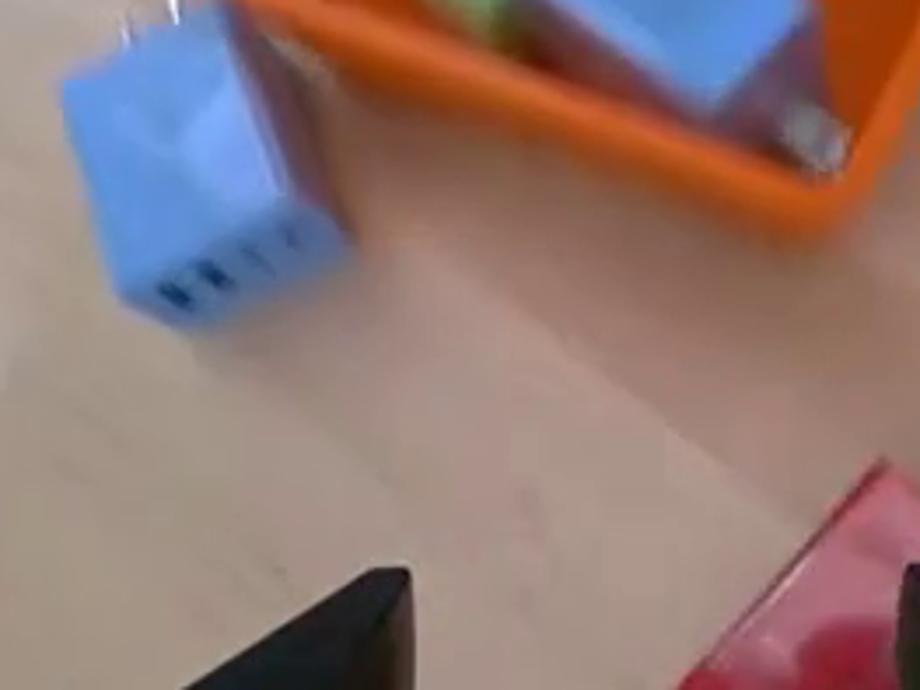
Is the lilac block @ <204, 152> narrow enough to fit between gripper fingers opened all the way to 10 cm? Return JSON.
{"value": true}
Toward which side of the image, left or right, must the lilac block @ <204, 152> move to be horizontally centred? Return JSON.
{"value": "right"}
